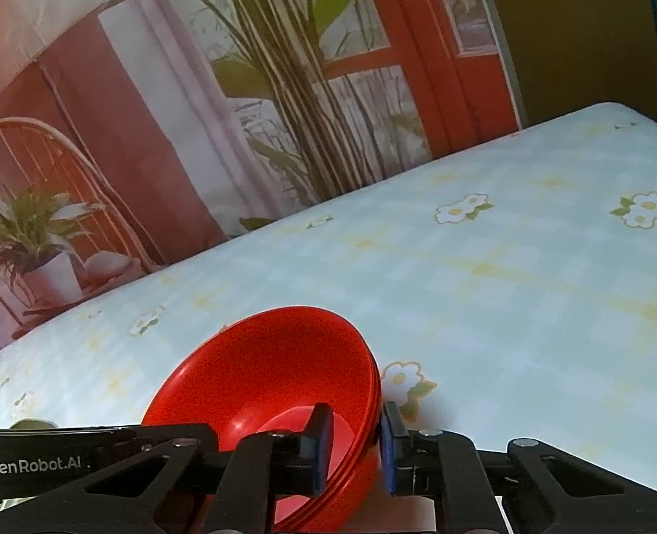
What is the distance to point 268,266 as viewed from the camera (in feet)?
1.268

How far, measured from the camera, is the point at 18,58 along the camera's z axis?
41.7 centimetres

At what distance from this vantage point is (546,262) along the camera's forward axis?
23.9 cm

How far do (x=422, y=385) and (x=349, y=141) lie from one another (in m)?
0.337

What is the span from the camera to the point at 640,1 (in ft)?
1.197

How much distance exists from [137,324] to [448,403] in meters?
0.331

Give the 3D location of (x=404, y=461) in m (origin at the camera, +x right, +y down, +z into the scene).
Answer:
(0.017, 0.044, 0.091)

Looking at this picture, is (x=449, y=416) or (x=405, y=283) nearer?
(x=449, y=416)

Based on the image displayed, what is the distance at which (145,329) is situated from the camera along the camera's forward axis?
0.396m

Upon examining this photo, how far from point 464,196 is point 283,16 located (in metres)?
0.262

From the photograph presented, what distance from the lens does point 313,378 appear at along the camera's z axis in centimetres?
19.4

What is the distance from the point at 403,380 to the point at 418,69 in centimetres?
33.9

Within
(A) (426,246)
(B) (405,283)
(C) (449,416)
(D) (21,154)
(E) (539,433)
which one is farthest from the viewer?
(D) (21,154)

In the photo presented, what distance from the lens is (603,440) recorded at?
0.142 metres

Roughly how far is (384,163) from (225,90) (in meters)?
0.199

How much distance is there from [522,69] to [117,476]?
48.9 centimetres

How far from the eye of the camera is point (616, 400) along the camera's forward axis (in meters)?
0.152

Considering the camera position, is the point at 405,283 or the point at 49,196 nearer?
the point at 405,283

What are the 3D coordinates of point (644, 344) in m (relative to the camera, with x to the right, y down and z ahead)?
(0.150, 0.034, 0.166)

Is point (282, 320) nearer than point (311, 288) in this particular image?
Yes

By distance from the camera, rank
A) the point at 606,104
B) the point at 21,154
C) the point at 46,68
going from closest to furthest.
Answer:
the point at 606,104, the point at 46,68, the point at 21,154

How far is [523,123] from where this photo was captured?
0.435 m

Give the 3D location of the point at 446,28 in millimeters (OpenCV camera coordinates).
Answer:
(117, -249, 392)
